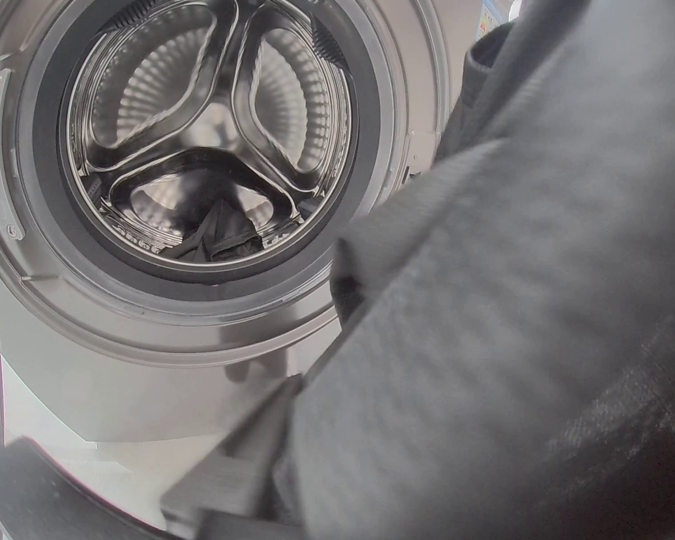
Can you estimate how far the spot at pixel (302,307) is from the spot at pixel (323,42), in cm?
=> approx. 27.8 cm
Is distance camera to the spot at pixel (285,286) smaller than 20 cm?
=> no
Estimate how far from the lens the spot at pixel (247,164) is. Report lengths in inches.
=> approx. 15.9 in
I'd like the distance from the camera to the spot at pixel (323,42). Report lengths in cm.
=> approx. 15.7 cm
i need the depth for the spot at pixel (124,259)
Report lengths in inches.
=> approx. 7.2 in
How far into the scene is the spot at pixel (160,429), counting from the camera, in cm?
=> approx. 27.4 cm
